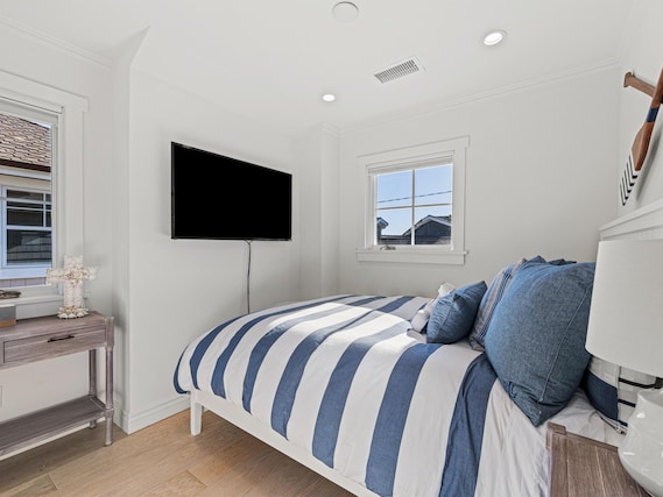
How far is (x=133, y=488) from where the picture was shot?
1596 millimetres

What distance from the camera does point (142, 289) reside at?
7.23ft

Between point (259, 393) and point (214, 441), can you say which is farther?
point (214, 441)

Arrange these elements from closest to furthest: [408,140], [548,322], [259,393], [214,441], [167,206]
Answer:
[548,322], [259,393], [214,441], [167,206], [408,140]

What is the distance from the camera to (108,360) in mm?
1961

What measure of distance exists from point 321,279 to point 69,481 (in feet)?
7.18

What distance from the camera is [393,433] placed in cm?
112

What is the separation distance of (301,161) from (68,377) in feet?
8.47

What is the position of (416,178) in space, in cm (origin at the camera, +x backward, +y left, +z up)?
(-308, -81, 66)

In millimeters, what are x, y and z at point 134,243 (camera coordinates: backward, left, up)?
(-2168, 1294, 30)

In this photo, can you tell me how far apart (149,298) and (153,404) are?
2.36 ft

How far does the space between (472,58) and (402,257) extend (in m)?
1.62

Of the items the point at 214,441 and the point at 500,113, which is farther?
the point at 500,113

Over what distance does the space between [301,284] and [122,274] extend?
5.48ft

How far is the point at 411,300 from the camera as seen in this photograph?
2385 mm

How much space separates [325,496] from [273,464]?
370mm

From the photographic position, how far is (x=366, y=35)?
1981 mm

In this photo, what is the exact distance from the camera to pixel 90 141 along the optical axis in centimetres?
219

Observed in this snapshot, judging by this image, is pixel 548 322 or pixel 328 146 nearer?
pixel 548 322

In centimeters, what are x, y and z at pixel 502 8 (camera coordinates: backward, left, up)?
(-173, -92, 128)

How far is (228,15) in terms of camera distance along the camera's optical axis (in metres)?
1.85

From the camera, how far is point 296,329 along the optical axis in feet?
5.37

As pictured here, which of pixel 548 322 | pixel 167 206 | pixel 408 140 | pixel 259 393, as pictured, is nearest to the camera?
pixel 548 322
